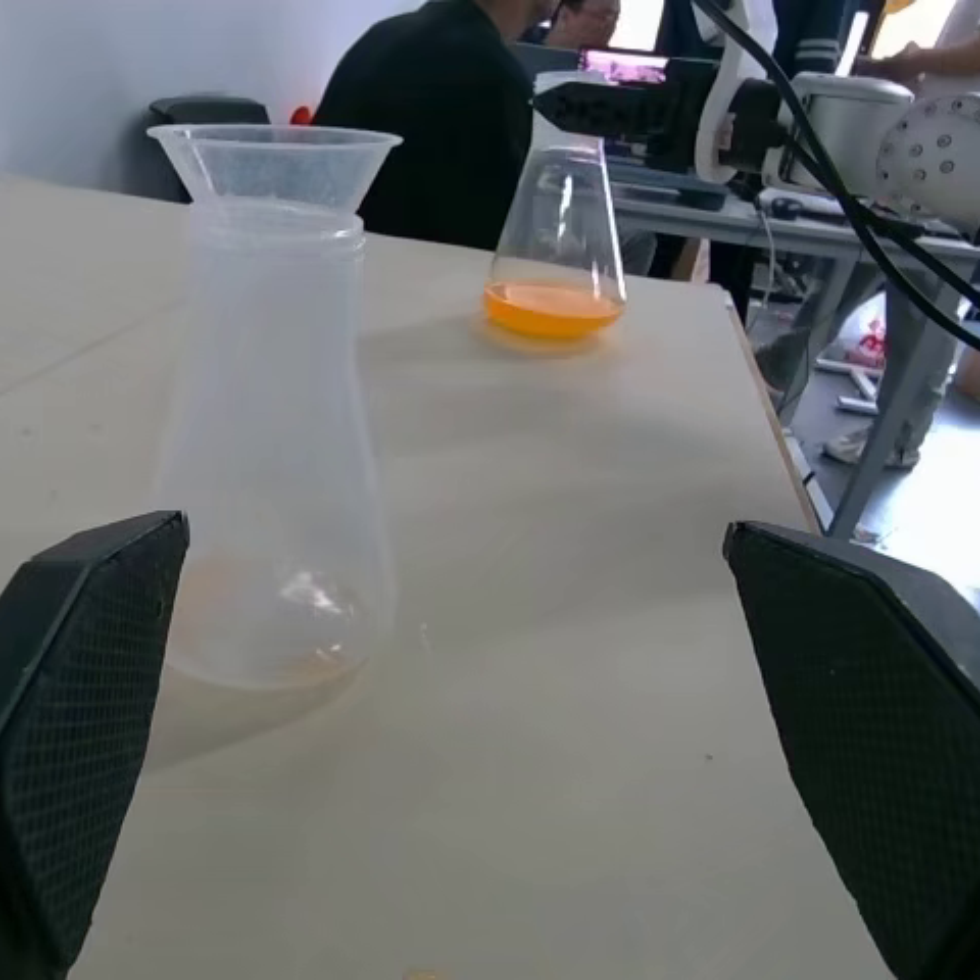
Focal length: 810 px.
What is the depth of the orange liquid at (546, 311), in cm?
50.4
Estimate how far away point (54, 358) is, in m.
0.438
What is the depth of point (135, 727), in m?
0.079
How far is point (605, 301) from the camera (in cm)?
49.2
